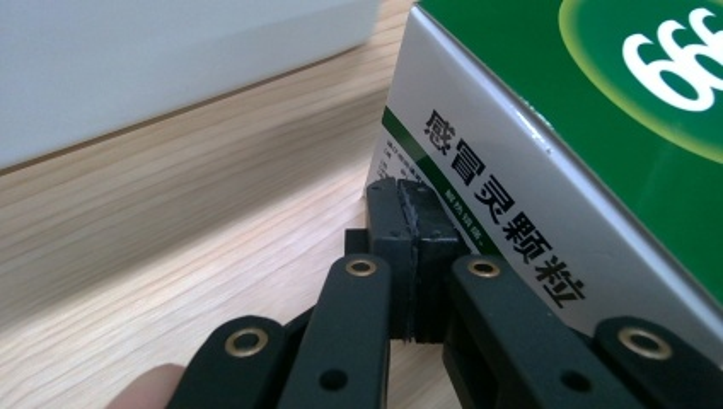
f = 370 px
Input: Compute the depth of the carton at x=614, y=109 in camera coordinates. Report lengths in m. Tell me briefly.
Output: Depth: 0.065 meters.
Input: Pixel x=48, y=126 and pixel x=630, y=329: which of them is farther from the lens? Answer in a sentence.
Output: My answer is pixel x=48, y=126.
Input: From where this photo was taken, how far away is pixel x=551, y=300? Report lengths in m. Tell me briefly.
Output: Close to 0.073 meters.
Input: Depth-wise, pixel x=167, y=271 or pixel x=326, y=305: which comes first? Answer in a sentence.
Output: Pixel x=326, y=305 is closest.
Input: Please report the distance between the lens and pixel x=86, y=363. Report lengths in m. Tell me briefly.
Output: Roughly 0.099 meters from the viewpoint.
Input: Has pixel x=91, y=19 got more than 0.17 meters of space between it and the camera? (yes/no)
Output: No
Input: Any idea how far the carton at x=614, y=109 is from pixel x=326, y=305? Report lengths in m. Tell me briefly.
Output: Approximately 0.061 meters.
